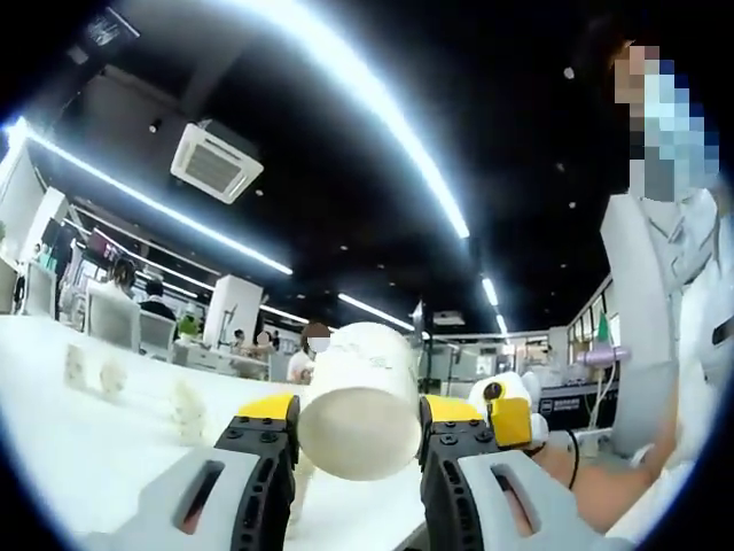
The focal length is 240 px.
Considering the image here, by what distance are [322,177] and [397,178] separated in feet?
2.504

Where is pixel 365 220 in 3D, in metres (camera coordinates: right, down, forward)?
(0.003, -0.814, 2.893)

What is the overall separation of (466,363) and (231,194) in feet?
17.813

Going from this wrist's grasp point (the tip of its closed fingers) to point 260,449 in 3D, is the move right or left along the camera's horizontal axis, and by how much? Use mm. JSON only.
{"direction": "left", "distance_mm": 30}

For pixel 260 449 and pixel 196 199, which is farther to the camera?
pixel 196 199

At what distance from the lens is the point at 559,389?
1.778 meters

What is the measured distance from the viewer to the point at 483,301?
4516 mm

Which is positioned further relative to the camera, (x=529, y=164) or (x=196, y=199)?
(x=196, y=199)

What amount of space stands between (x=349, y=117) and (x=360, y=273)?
275.2cm

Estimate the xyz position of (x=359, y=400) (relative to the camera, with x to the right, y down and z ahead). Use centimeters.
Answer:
(-0.2, 4.1, 8.3)

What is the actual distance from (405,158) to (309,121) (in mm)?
936

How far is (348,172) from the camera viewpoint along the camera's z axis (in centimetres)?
223.2

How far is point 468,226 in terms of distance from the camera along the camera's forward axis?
106.09 inches

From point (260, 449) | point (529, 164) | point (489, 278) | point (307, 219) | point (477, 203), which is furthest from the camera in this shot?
point (489, 278)

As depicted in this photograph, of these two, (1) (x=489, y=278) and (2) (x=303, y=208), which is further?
(1) (x=489, y=278)

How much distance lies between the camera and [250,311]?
491.9cm

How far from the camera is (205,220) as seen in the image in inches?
121.84

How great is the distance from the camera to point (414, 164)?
204.1 cm

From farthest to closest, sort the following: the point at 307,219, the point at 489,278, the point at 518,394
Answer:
the point at 489,278 → the point at 307,219 → the point at 518,394

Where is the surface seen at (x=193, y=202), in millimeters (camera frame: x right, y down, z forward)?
(-2453, -1216, 2682)

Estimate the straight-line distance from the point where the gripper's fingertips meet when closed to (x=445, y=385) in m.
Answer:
4.932

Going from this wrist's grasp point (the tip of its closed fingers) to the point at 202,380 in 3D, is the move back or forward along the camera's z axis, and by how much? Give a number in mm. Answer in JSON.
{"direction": "forward", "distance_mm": 610}

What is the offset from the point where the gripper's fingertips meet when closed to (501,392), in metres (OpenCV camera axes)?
(0.142, 0.055, 0.078)

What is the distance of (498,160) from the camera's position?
1758mm

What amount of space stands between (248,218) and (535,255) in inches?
163.56

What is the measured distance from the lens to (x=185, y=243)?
3.820 meters

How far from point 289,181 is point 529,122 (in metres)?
2.439
